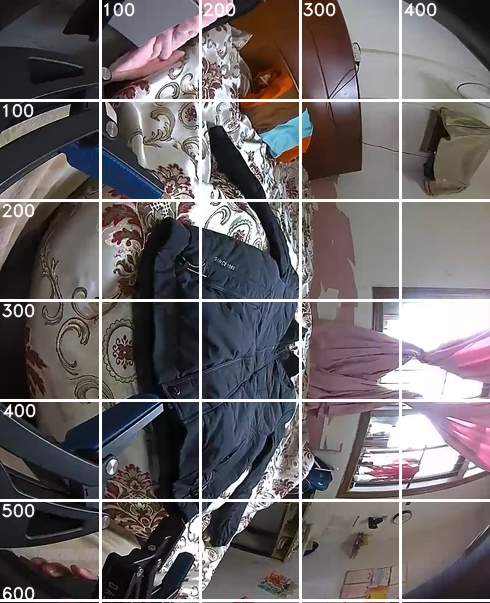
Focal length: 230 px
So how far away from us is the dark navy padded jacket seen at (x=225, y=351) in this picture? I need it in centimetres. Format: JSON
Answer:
{"answer_cm": 37.1}
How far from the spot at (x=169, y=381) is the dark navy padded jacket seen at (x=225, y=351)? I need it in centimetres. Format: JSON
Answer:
{"answer_cm": 11.7}
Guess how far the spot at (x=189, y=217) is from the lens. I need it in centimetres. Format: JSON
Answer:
{"answer_cm": 32.9}
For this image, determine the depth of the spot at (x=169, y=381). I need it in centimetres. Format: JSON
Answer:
{"answer_cm": 28.1}
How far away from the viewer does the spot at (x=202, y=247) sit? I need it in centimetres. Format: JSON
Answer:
{"answer_cm": 32.6}
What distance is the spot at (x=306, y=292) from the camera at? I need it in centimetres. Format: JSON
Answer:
{"answer_cm": 126.5}
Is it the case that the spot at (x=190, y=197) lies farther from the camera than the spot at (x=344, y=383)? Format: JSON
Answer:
{"answer": false}
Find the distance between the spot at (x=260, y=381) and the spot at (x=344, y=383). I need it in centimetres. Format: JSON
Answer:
{"answer_cm": 106.6}
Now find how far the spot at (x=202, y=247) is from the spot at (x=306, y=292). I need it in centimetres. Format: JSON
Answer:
{"answer_cm": 105.9}
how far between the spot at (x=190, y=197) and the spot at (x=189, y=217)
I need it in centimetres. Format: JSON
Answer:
{"answer_cm": 3.1}
